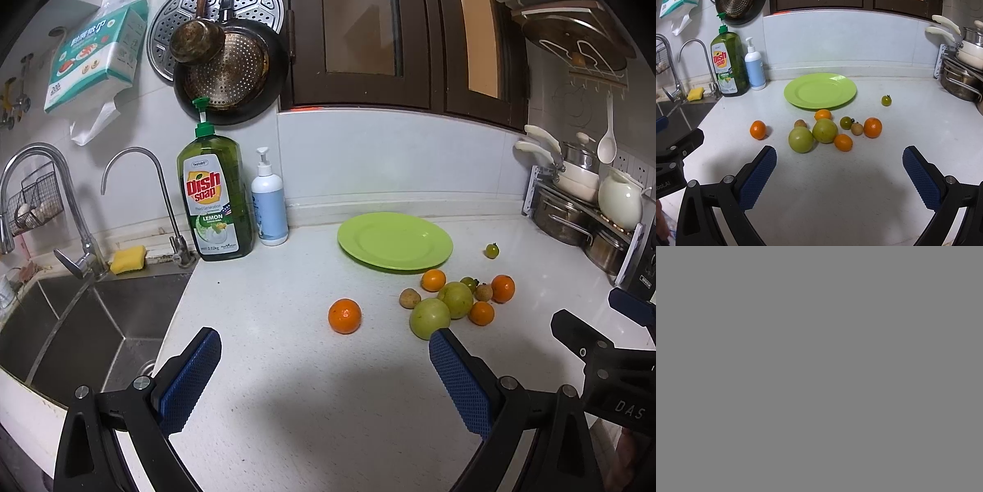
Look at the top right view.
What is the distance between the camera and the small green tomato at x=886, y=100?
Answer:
40.4 cm
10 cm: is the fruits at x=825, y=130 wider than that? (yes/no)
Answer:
no
